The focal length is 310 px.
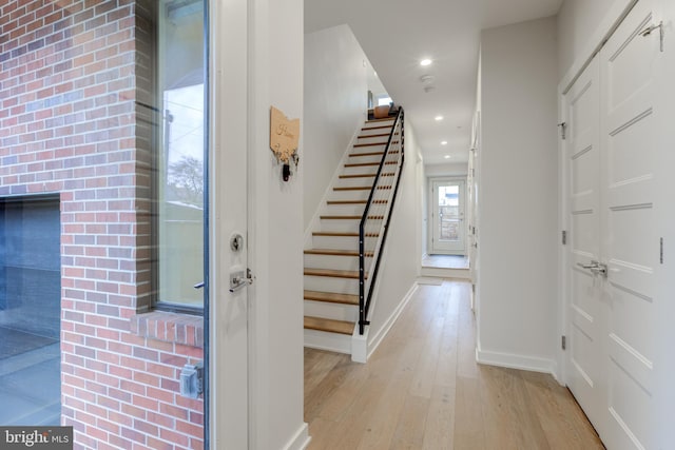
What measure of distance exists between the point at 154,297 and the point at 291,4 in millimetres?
1439

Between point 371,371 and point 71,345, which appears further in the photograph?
point 371,371

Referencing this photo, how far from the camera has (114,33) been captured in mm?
1314

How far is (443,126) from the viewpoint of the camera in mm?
5191

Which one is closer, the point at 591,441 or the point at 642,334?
the point at 642,334

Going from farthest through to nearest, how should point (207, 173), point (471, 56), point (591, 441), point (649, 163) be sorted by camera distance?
point (471, 56)
point (591, 441)
point (649, 163)
point (207, 173)

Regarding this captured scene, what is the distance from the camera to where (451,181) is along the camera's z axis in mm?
8914

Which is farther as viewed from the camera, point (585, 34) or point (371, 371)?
point (371, 371)

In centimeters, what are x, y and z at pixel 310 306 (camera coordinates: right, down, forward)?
(-26, 78, 300)

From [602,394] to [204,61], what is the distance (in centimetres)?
239

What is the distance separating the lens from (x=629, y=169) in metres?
1.40

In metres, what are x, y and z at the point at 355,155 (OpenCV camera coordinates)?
(0.29, -1.09, 4.88)

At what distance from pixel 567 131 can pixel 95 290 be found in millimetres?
2867

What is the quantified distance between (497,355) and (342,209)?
7.75ft

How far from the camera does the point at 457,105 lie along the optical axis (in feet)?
13.6

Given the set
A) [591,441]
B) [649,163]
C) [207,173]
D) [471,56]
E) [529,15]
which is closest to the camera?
[207,173]

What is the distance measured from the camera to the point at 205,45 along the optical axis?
107cm

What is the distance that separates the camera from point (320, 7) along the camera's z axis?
2334 mm

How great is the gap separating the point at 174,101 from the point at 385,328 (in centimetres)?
274

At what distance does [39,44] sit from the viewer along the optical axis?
1.41 m

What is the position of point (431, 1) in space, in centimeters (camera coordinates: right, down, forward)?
(66, -157, 219)

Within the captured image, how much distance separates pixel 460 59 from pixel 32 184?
10.8 ft

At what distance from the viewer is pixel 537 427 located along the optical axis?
172 centimetres
